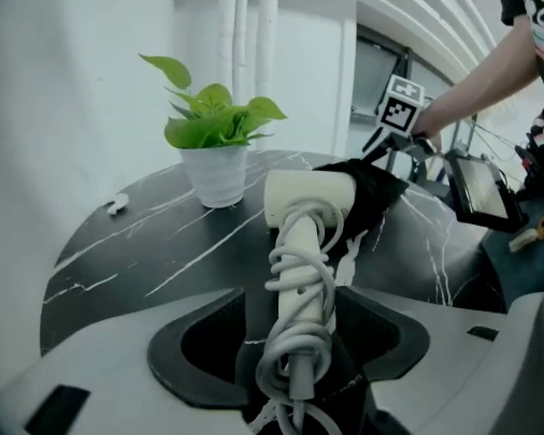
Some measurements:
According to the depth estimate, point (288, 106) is 84.3 cm from the camera.
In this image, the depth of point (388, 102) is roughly 19.3 cm.
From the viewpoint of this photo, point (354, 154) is 147.2 cm away.
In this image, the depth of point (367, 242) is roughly 18.6 cm.
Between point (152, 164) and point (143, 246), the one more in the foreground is point (143, 246).
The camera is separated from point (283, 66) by 70.6 cm.
